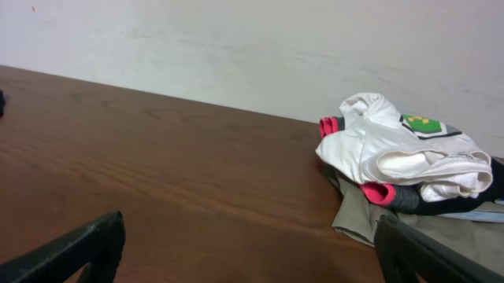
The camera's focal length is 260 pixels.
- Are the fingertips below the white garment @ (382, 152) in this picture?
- Yes.
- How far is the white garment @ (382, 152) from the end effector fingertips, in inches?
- 11.8 in.
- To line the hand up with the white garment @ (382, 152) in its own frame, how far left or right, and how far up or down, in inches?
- 6.9 in right, 3.3 in down.
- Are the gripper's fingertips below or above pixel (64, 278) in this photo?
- Above.
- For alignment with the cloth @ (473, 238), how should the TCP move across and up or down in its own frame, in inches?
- 10.3 in right, 6.2 in down.
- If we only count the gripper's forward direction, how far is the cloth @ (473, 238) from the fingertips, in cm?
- 15.3 cm.
